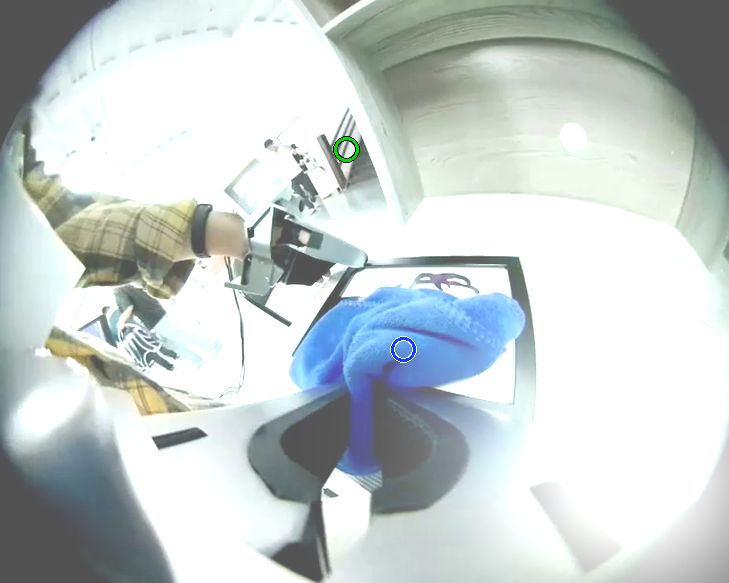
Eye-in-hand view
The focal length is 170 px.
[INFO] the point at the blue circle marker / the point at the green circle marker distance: 4648 mm
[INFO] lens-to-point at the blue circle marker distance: 89 mm
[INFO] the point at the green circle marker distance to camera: 3270 mm
